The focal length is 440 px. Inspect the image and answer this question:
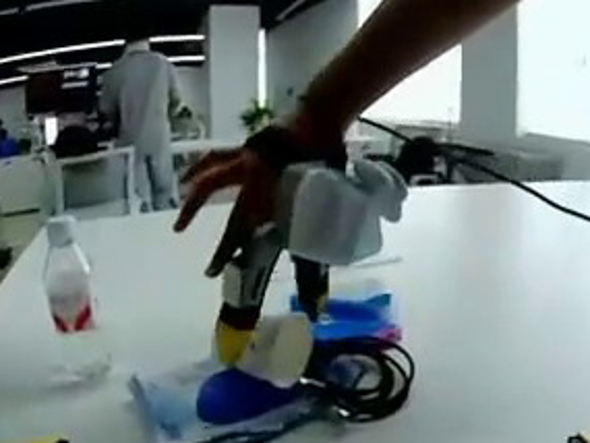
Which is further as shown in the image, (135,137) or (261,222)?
(135,137)

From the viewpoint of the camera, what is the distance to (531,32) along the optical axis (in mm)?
2517

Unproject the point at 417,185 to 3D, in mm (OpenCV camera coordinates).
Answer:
(820, -251, 2873)

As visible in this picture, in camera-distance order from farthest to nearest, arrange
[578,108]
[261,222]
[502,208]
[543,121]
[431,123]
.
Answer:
[431,123] > [543,121] > [578,108] > [502,208] > [261,222]

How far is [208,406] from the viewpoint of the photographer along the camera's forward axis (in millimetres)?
369

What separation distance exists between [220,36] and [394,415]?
5954 millimetres

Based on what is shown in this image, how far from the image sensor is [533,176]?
247.6 cm

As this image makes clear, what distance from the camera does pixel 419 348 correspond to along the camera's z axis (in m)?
0.478

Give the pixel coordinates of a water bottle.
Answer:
(75, 303)

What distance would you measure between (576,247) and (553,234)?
10.1cm

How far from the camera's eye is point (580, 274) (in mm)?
676

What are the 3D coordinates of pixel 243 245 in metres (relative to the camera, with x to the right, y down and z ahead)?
(-0.040, 0.018, 0.341)

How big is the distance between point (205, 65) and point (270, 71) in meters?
1.551

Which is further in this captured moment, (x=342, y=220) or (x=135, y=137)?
(x=135, y=137)

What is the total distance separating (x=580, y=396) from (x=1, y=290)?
2.893 feet

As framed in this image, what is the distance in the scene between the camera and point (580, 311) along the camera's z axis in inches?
21.12

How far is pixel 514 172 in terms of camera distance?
2487 mm

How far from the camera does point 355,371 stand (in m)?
0.409
